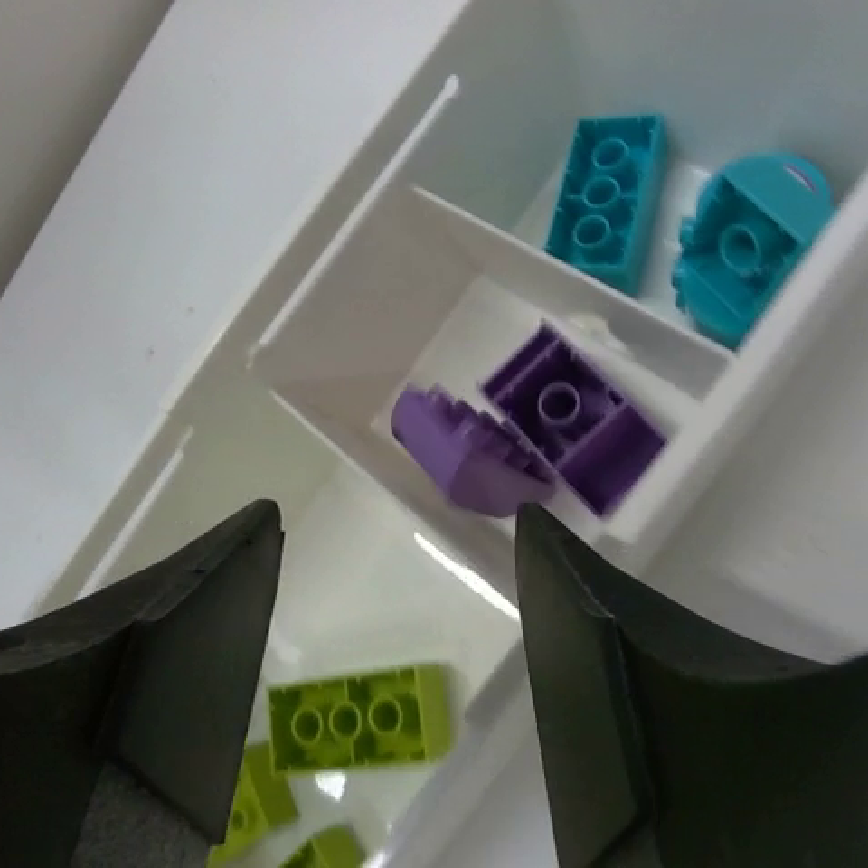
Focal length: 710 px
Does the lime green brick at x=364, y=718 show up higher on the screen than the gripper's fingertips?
no

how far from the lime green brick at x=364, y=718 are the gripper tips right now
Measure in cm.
12.3

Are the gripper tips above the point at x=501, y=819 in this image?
yes

